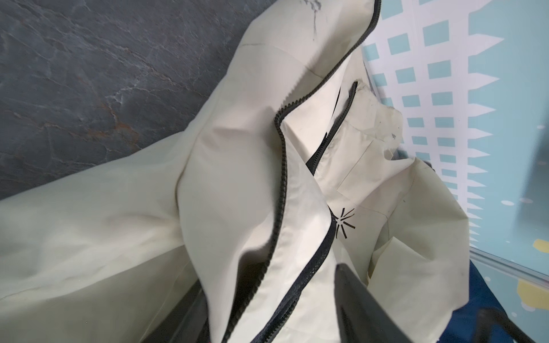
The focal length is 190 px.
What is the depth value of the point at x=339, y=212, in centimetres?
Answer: 28.1 cm
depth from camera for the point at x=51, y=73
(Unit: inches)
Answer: 5.0 in
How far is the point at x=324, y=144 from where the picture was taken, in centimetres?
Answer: 27.4 cm
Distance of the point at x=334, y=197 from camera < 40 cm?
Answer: Yes
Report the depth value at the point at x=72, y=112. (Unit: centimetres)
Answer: 13.6 cm
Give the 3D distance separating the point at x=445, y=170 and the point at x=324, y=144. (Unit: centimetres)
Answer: 44.8 cm
